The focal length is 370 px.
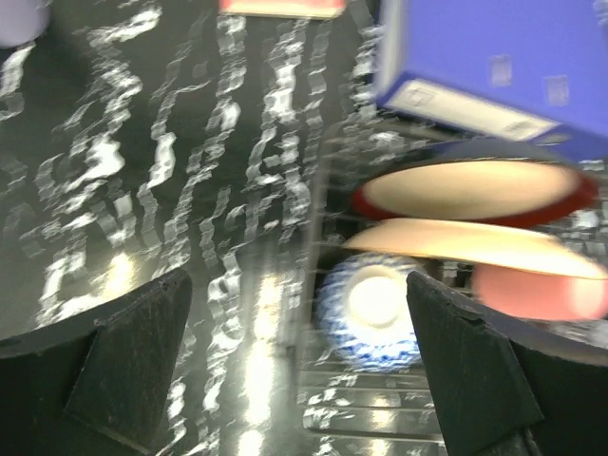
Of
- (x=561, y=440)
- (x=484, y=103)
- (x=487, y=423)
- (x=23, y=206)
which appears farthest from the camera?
(x=484, y=103)

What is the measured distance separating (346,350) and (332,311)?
3.6 cm

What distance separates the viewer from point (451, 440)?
10.6 centimetres

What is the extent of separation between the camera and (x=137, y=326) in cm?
10.0

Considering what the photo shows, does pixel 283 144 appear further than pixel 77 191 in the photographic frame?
Yes

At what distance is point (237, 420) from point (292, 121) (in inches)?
12.53

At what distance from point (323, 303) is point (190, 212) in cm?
16.0

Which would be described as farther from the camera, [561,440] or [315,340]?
[315,340]

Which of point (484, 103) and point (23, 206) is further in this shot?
point (484, 103)

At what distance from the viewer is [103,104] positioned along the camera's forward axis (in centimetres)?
35.7

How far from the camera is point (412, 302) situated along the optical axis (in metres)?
0.144

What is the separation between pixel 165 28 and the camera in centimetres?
37.7

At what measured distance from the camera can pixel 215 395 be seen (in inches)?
14.45

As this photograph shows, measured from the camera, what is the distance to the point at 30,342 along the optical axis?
7.4cm

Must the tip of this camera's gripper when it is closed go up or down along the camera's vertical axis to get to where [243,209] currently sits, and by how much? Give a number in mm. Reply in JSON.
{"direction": "up", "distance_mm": 42}

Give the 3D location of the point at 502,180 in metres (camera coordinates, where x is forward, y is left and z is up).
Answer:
(0.291, -0.155, 0.040)

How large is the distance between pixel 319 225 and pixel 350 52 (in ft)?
0.680

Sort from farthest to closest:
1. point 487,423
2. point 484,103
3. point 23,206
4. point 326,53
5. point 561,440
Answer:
point 326,53, point 484,103, point 23,206, point 487,423, point 561,440

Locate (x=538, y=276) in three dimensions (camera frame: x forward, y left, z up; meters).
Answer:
(0.358, -0.227, -0.044)

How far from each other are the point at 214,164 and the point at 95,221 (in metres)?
0.125

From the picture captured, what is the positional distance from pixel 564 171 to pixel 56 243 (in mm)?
426

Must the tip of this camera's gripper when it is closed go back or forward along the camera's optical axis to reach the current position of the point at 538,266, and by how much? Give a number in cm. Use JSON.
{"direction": "forward", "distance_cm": 8.1}

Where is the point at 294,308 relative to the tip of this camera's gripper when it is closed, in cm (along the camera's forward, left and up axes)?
(24.5, 0.9, -6.2)

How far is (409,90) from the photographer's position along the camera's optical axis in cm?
39.0

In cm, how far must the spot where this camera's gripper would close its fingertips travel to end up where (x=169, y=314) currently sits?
5.1

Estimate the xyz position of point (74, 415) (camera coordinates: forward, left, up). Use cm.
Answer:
(7.3, 4.6, -3.7)

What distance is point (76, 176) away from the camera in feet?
1.137
